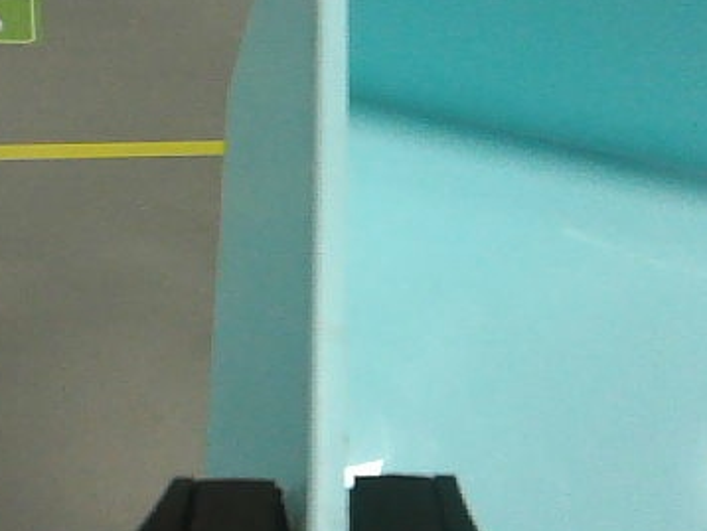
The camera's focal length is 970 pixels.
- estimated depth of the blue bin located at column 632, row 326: 236 mm
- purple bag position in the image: purple bag not found
